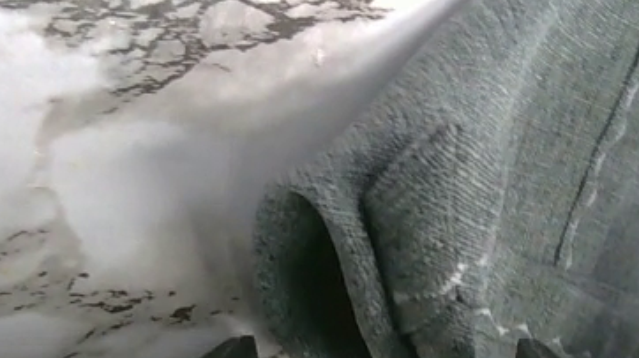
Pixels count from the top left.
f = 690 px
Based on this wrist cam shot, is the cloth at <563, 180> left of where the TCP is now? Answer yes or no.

no

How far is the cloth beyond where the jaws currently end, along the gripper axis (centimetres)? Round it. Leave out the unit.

8

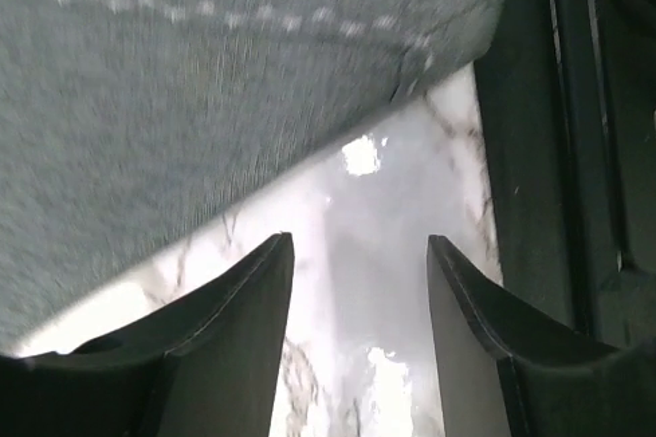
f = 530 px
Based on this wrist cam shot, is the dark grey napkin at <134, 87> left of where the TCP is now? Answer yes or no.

yes

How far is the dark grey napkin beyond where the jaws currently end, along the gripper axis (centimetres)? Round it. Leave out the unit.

7

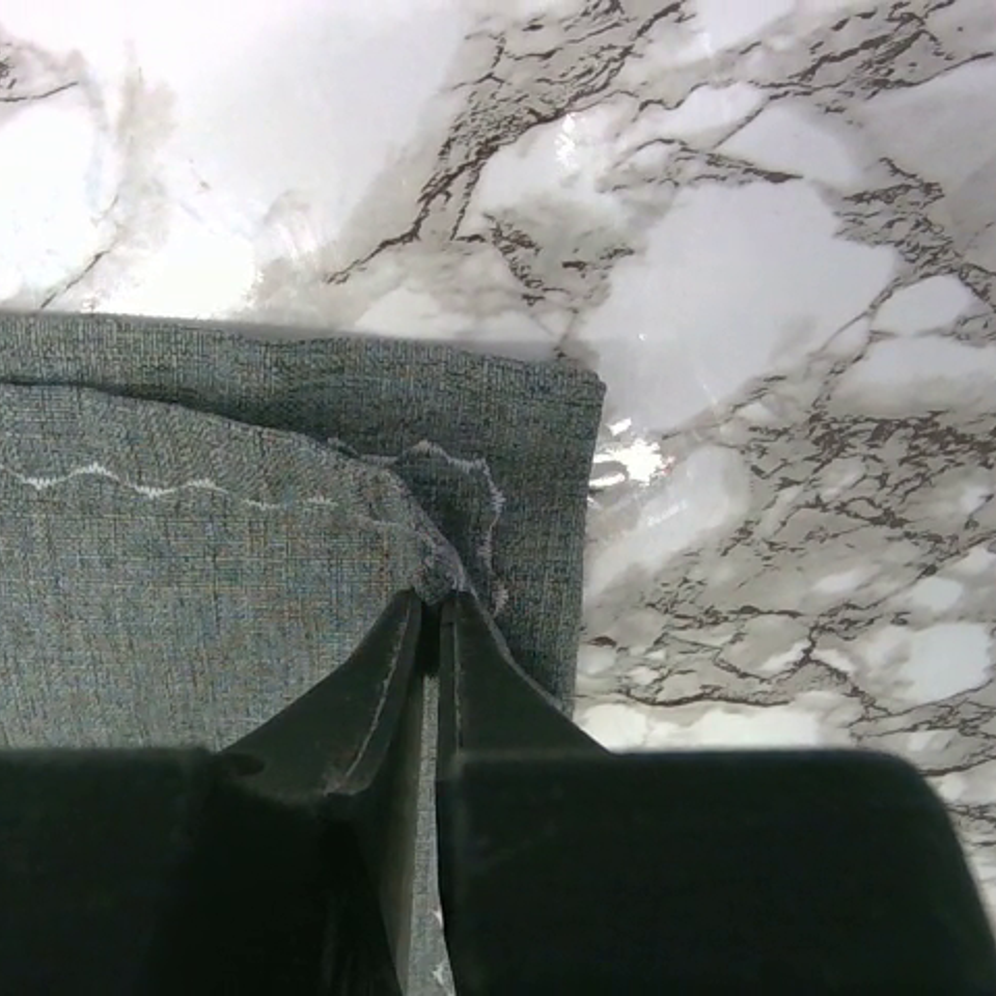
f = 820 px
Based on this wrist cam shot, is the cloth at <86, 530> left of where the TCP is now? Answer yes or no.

yes

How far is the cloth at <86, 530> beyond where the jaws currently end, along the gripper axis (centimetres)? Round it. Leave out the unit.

2

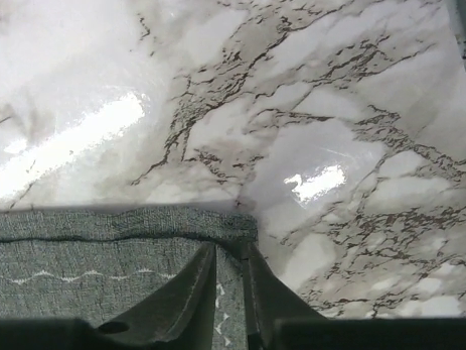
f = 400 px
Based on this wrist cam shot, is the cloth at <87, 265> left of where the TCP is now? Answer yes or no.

yes

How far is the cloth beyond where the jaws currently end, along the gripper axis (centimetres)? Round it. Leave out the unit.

1

